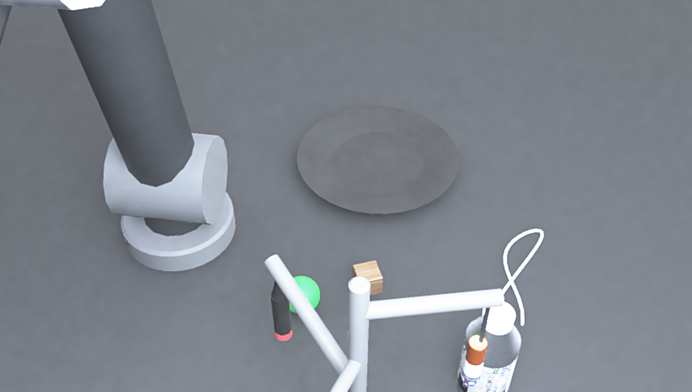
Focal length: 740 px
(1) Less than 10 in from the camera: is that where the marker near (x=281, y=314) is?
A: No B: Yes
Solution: A
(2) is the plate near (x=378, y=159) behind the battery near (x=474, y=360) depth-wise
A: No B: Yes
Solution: B
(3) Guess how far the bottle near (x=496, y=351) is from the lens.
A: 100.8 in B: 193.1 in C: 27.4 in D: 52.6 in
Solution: C
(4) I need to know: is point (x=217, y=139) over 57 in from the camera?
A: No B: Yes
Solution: A
